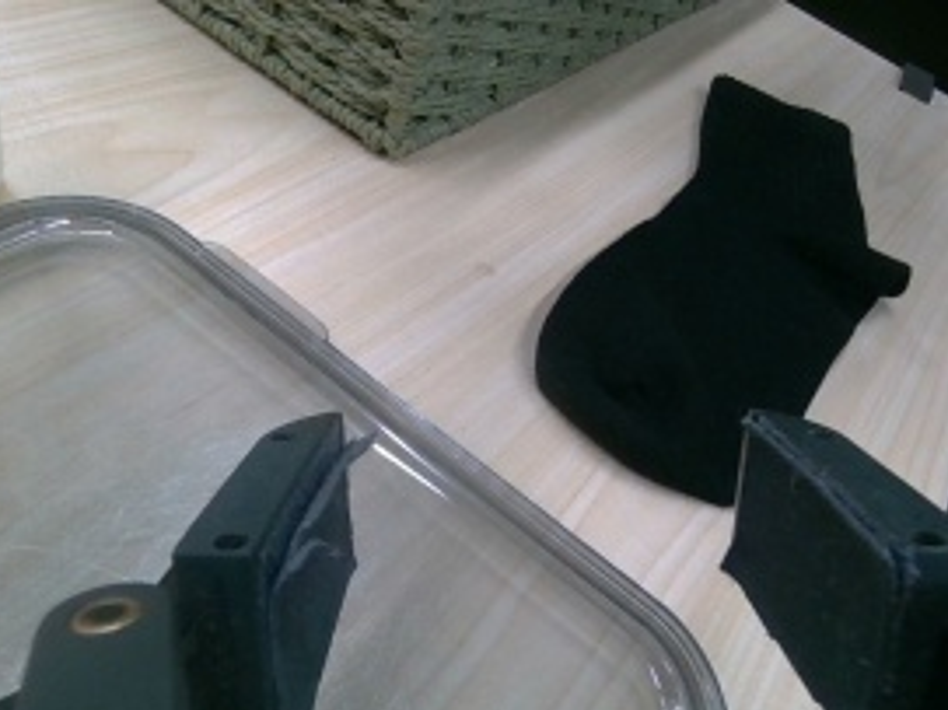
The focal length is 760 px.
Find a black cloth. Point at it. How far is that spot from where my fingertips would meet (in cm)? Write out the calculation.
Where the fingertips would meet: at (538, 469), depth ≈ 11.4 cm
Black cloth: at (701, 323), depth ≈ 23.7 cm
Forward = object depth - fingertip depth = 23.7 - 11.4 = 12.3 cm
Right of the fingertips ≈ 6.1 cm
Down from the fingertips ≈ -3.8 cm
Straight-line distance = √(forward² + right² + down²) = √(12.3² + 6.1² + (-3.8)²) = 14.2 cm
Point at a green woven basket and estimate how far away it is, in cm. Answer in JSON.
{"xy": [404, 64], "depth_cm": 22.5}
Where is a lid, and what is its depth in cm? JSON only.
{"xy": [12, 386], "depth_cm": 15.9}
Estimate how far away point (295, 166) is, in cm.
23.3
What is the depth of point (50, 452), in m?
0.153
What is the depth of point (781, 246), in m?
0.280
